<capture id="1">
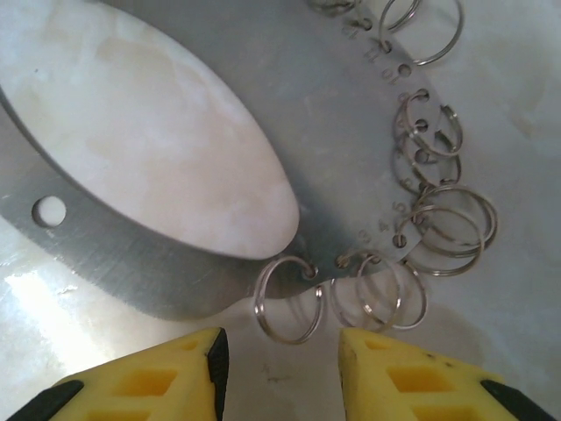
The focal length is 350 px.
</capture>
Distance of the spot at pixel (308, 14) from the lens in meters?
0.110 m
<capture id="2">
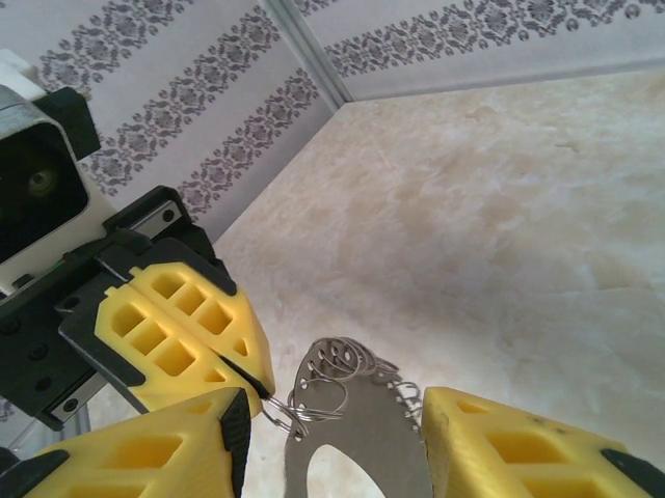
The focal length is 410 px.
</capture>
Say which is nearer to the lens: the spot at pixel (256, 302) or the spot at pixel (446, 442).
the spot at pixel (446, 442)
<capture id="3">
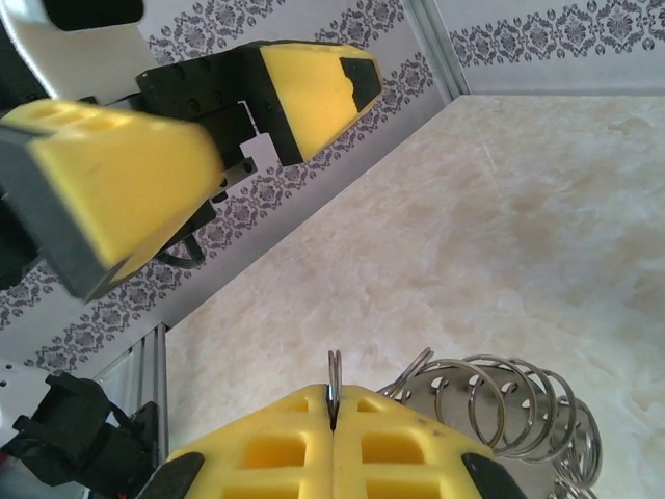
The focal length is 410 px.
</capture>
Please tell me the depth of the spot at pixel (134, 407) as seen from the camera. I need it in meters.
0.591 m
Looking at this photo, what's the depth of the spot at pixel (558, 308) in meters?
0.342 m
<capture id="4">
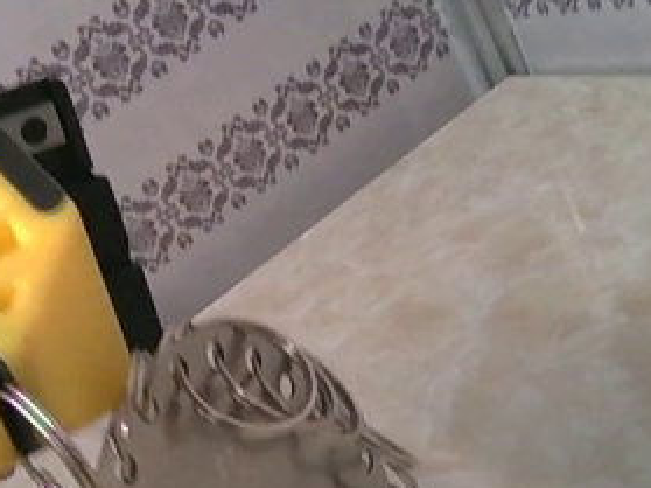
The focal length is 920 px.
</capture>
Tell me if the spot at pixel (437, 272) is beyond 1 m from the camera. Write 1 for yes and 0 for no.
0
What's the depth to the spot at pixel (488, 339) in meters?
0.536 m
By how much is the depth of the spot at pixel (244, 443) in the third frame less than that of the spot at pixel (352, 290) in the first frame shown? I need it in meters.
0.034 m
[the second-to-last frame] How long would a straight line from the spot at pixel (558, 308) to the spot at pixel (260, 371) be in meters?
0.333 m
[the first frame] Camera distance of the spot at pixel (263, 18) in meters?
0.108 m
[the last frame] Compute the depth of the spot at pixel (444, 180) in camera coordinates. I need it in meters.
0.748 m
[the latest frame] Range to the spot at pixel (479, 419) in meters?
0.479 m
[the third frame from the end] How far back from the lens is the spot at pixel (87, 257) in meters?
0.157 m
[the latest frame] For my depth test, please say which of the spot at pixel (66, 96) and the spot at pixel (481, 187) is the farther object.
the spot at pixel (481, 187)
